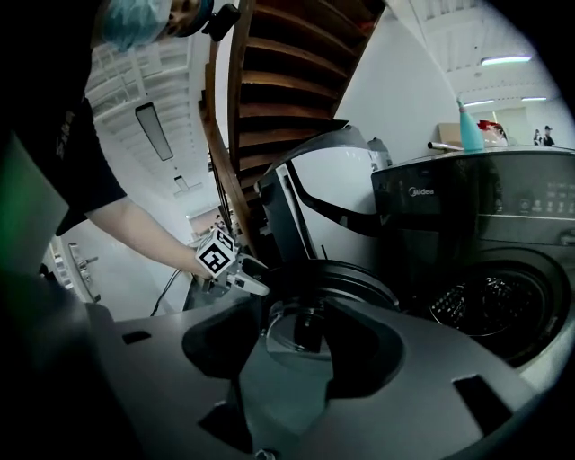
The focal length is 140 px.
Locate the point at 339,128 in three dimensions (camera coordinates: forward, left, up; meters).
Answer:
(0.537, -0.237, 0.490)

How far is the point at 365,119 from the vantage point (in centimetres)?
113.3

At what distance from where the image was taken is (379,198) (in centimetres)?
26.3

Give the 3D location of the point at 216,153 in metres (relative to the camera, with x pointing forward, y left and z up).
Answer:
(1.219, 0.771, 0.827)

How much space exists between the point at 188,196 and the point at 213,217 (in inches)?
37.34

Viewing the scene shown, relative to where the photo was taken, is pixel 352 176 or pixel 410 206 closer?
pixel 410 206

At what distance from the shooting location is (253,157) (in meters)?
1.380

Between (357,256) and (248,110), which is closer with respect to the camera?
(357,256)

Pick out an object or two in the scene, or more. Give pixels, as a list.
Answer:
- wooden staircase [288,72]
- door [332,288]

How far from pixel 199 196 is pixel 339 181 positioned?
4021 millimetres

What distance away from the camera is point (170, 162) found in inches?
82.55

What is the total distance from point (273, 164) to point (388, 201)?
59.5 cm

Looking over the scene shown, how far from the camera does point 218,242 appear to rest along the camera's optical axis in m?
0.267

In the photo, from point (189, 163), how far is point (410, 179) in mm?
3802

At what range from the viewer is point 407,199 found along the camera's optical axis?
207 millimetres

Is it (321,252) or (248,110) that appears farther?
(248,110)

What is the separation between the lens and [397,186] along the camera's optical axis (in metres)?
0.216

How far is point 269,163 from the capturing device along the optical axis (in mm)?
1535
